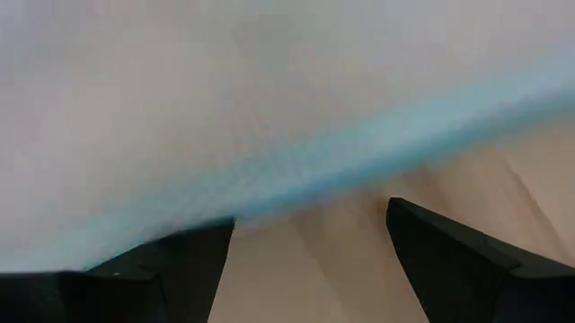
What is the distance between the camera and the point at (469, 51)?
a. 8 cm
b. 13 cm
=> b
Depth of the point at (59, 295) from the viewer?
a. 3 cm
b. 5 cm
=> a
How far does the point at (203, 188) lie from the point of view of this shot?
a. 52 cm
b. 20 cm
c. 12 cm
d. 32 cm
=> c
